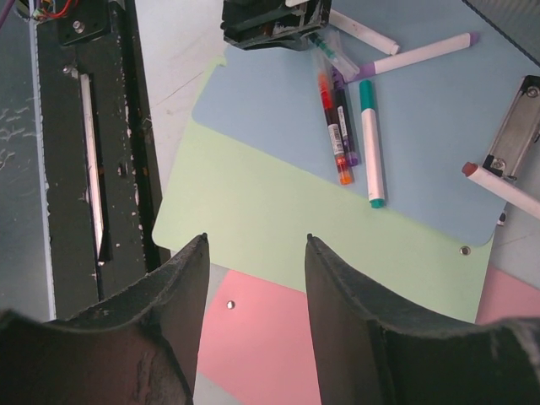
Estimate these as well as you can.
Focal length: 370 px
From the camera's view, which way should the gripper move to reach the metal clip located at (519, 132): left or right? Right.
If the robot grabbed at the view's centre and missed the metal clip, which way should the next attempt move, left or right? Right.
